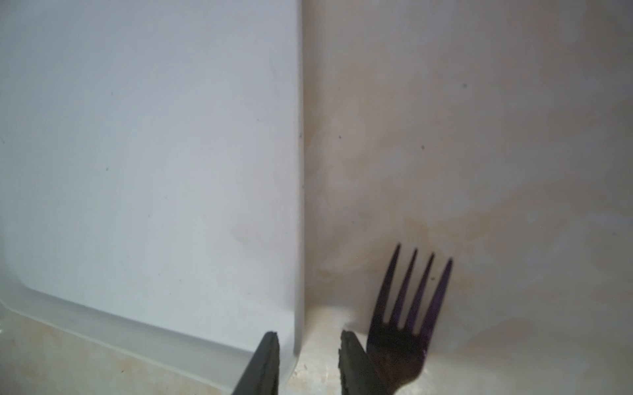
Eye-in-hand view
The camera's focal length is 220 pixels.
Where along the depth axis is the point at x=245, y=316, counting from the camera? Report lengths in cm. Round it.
Roughly 12 centimetres.
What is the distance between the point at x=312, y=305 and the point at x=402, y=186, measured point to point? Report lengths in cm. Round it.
Estimated: 7 centimetres.
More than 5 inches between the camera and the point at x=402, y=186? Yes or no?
No
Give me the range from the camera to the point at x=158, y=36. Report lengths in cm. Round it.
The camera is 12 centimetres from the point at x=158, y=36.
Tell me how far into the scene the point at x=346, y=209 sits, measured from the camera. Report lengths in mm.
Roughly 97 millimetres.
